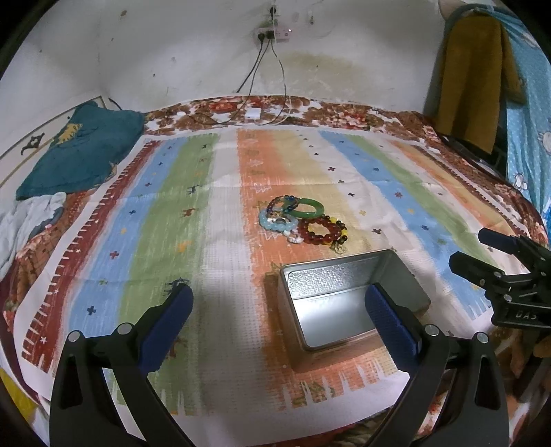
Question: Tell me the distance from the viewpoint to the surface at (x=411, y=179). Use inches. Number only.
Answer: 21.3

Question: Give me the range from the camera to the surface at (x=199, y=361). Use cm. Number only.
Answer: 17.5

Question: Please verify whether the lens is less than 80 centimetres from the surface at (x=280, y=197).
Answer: Yes.

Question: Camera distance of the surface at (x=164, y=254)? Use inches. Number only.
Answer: 11.1

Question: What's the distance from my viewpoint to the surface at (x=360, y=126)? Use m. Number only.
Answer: 0.890

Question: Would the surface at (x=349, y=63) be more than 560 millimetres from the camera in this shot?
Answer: Yes.

